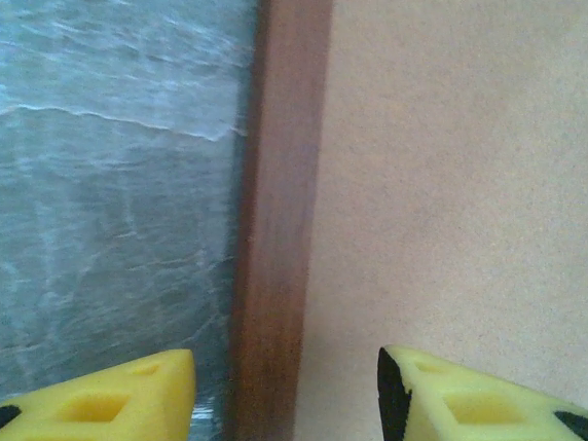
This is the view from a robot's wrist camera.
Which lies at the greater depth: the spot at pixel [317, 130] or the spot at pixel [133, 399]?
The spot at pixel [317, 130].
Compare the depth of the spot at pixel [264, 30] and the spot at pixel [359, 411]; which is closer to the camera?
The spot at pixel [264, 30].
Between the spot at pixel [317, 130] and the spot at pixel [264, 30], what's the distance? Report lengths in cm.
2.8 cm.
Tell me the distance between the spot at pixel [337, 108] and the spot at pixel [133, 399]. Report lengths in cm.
8.6 cm.
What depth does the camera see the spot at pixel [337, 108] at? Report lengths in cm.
11.2 cm.
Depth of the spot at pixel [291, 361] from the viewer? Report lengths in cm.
10.4 cm.
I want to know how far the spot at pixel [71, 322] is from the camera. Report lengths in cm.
9.4 cm.
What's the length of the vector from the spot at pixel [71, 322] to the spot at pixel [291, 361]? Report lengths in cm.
5.5 cm.
